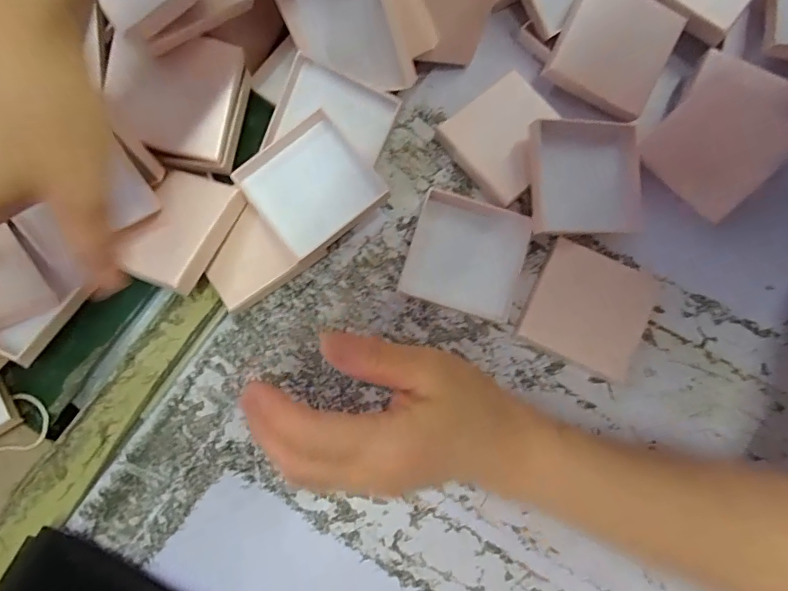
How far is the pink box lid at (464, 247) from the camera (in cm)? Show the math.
Edges: (412, 236), (522, 269)
True size ~ 7.8 cm
Size in the image = sqrt((522 - 412)**2 + (269 - 236)**2) = 115 px
Focal length ~ 470 px
Depth = focal length * true size / size in the image = 470 * 7.8 / 115 = 31.9 cm
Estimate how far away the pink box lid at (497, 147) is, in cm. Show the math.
Edges: (465, 173), (543, 98)
True size ~ 7.7 cm
Size in the image = sqrt((543 - 465)**2 + (173 - 98)**2) = 108 px
Depth = focal length * true size / size in the image = 470 * 7.7 / 108 = 33.5 cm
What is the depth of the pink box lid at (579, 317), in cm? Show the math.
Edges: (534, 285), (643, 332)
True size ~ 8.0 cm
Size in the image = sqrt((643 - 534)**2 + (332 - 285)**2) = 119 px
Depth = focal length * true size / size in the image = 470 * 8.0 / 119 = 31.6 cm
